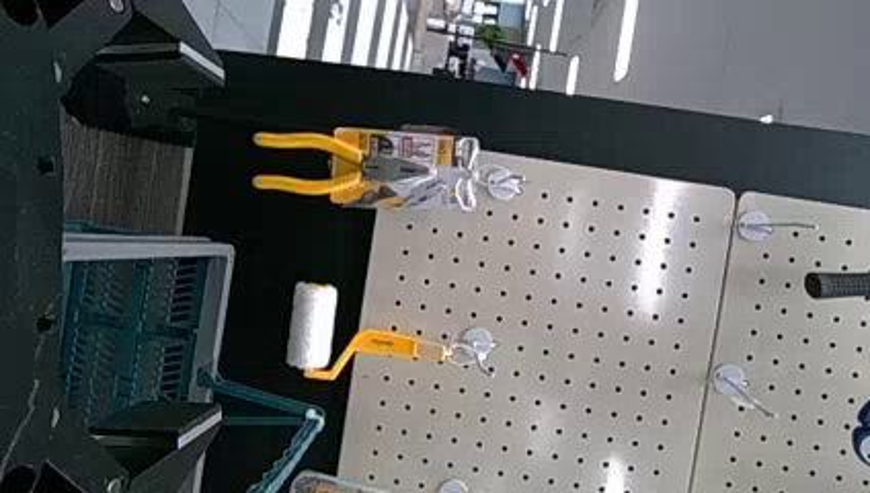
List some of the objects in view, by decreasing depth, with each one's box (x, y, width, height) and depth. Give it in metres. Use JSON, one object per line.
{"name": "white pegboard", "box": [341, 152, 394, 341], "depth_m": 0.499}
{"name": "metal pegboard hook", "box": [447, 327, 52, 51], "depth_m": 0.498}
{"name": "metal pegboard hook", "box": [453, 164, 74, 48], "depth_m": 0.495}
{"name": "white pegboard", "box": [694, 193, 176, 300], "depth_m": 0.491}
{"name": "metal pegboard hook", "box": [737, 212, 82, 30], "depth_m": 0.490}
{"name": "metal pegboard hook", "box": [710, 364, 68, 55], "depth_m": 0.490}
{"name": "black tool handle", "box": [804, 273, 66, 27], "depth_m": 0.448}
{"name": "paint roller", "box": [287, 281, 164, 99], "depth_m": 0.430}
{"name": "teal plastic basket", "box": [62, 259, 145, 166], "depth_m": 0.423}

